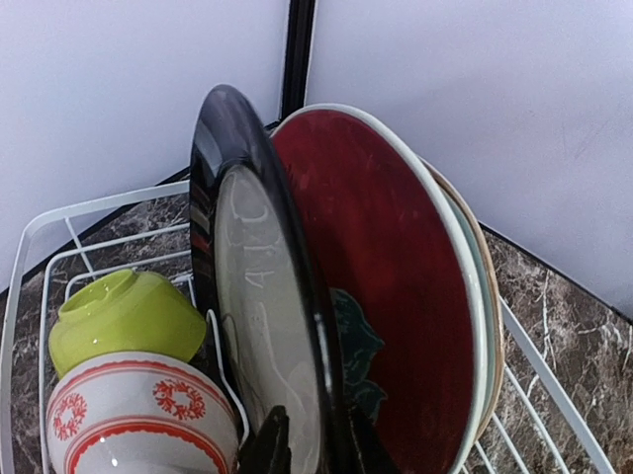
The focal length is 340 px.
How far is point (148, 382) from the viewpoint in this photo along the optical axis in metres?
0.13

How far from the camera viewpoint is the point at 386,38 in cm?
42.8

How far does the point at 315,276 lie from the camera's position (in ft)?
0.24

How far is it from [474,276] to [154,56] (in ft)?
1.33

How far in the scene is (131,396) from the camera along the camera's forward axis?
12.3cm

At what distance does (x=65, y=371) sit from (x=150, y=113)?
33.2cm

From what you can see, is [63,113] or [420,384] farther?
[63,113]

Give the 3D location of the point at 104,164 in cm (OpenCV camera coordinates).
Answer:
(-24.7, -9.0, 35.3)

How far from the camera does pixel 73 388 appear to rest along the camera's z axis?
4.77 inches

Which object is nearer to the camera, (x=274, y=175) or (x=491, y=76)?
(x=274, y=175)

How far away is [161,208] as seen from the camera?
382mm

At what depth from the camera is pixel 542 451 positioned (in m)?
0.22

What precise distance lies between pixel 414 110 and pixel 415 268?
42.7 cm

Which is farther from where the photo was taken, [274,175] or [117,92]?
[117,92]

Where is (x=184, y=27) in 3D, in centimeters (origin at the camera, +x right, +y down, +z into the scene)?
(-15.1, -25.8, 34.0)

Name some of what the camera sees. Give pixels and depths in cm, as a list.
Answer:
- red floral plate [396,296]: 12.8 cm
- lime bowl [124,316]: 16.1 cm
- black plate [213,148]: 16.1 cm

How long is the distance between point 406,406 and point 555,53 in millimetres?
430

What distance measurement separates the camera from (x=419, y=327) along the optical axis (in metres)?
0.11
